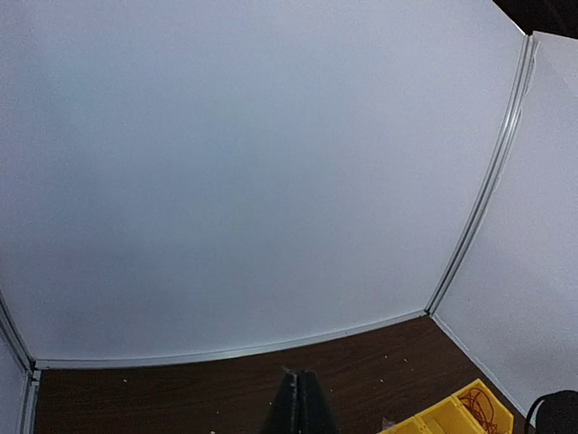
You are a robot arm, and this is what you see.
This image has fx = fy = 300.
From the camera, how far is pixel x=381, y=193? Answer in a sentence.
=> In camera coordinates, pixel x=381, y=193 has a depth of 24.9 inches.
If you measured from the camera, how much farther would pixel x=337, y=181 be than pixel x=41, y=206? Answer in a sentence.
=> Pixel x=337, y=181 is farther from the camera than pixel x=41, y=206 by 8.1 inches.
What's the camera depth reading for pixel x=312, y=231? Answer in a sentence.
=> Pixel x=312, y=231 has a depth from the camera of 23.8 inches.
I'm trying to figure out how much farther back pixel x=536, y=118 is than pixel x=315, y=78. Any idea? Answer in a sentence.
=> Taking pixel x=315, y=78 as the reference, pixel x=536, y=118 is farther away by 6.4 inches.
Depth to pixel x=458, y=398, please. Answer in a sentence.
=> The distance between the lens and pixel x=458, y=398 is 21.8 inches.
